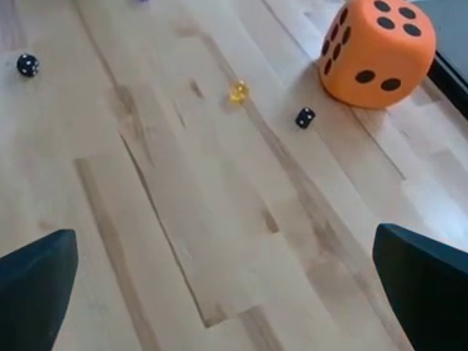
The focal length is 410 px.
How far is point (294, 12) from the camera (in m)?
0.483
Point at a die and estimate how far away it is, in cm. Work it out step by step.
Location: (380, 44)
Edge pixels: (329, 30), (425, 74)
Span in the image = sqrt((425 - 329)^2 + (74 - 30)^2) = 106 px
Actual span: about 9.9 cm
Distance = focal length * actual span / span in the image = 410 * 9.9 / 106 = 38.3 cm
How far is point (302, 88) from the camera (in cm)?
41.7
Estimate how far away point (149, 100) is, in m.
0.369
